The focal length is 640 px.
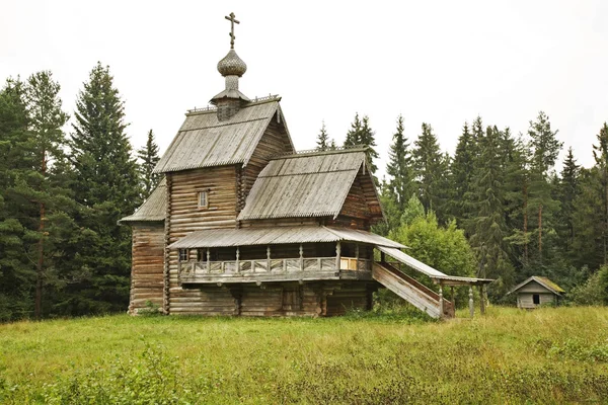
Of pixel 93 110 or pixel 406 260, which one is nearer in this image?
pixel 406 260

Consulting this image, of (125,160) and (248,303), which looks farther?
(125,160)

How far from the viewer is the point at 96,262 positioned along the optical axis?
4197cm

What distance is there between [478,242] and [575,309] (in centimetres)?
3033

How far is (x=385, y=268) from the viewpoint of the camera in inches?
1117

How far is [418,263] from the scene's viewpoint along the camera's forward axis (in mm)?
27922

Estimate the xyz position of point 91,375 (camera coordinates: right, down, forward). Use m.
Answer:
(-4.25, 3.46, 12.80)

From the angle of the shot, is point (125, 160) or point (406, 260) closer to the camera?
point (406, 260)

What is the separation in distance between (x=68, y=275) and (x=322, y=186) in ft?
70.1

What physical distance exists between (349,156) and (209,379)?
1937 centimetres

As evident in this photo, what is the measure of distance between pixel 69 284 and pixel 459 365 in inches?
1357

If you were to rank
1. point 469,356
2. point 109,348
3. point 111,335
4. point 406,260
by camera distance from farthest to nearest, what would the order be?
point 406,260 → point 111,335 → point 109,348 → point 469,356

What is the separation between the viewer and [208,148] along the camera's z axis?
33.5 m

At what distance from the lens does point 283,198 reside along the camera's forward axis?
30516 mm

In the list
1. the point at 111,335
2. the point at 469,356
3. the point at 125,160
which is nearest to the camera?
the point at 469,356

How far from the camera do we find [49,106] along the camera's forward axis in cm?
4172

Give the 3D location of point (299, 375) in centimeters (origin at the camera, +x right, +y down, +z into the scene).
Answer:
(-10, 370, 1370)

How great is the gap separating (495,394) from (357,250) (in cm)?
1694

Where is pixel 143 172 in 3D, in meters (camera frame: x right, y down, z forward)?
(-14.07, -2.62, 56.00)

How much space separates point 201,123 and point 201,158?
3835mm

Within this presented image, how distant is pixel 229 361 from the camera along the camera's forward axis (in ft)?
50.8

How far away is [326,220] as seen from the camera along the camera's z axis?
29.5 metres

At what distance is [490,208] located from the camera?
5450 cm
